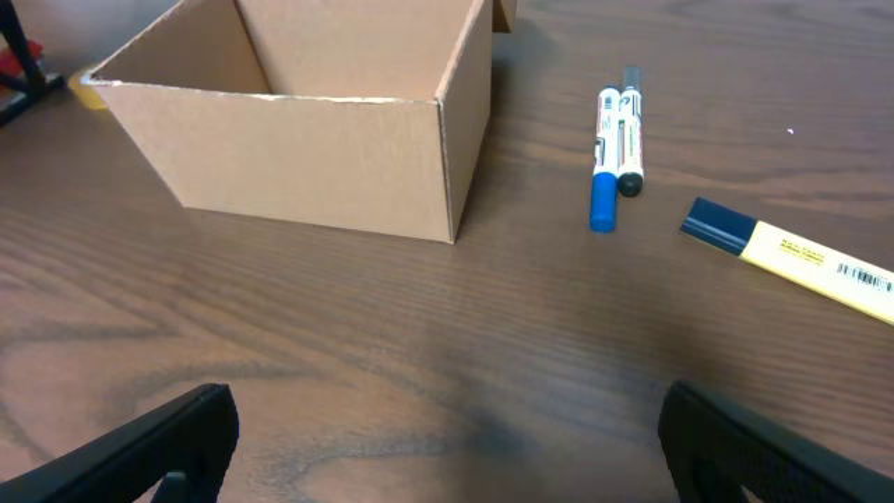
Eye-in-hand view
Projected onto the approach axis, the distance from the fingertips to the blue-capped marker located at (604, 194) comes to nineteen centimetres.
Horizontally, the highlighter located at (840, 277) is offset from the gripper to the right.
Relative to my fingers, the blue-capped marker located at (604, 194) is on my right.
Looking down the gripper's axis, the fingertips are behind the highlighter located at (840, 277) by thirteen centimetres.
